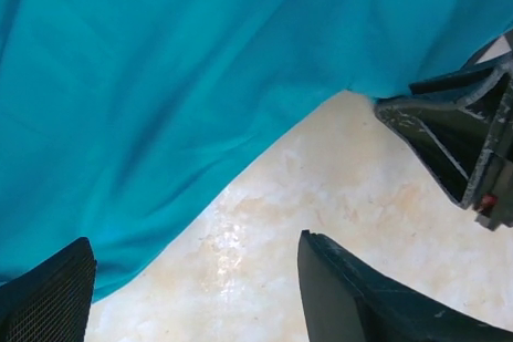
How far forward must the end effector still travel before its fingertips draw even with the garment located at (12, 81)? Don't use digits.
Ten centimetres.
How much left-right adjustment before the fingers are lined up with the garment located at (12, 81)? Don't use digits.
Left: nine centimetres.
